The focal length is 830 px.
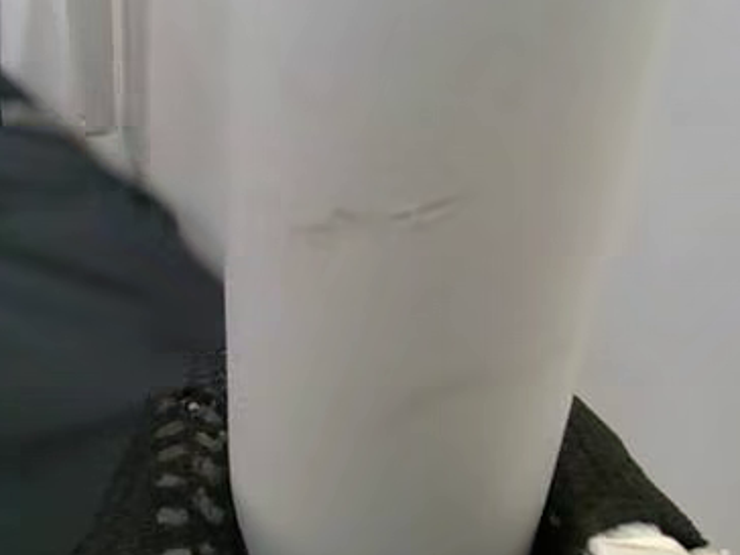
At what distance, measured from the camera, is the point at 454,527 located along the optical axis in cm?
6.1

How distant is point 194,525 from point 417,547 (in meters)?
0.017

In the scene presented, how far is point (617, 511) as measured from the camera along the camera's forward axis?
0.215ft

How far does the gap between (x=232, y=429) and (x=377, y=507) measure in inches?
0.56

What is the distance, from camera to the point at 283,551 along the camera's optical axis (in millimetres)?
64

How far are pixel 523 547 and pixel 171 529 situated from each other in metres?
0.028

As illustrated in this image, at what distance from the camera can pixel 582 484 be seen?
2.68 inches

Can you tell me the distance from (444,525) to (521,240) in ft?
0.071

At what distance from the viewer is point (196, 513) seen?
63mm

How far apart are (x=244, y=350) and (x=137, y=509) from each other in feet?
0.051

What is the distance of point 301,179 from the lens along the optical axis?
2.25 inches

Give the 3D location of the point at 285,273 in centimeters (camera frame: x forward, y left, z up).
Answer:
(5.8, 0.6, 0.0)

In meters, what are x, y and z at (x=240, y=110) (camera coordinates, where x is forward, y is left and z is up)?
(0.060, 0.009, 0.012)

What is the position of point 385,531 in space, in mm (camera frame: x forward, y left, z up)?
(60, -1, -19)

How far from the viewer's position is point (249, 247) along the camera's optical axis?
0.061 meters

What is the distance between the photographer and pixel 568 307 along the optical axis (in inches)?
2.37

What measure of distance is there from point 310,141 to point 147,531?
0.032 metres

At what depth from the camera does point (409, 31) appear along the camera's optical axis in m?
0.054
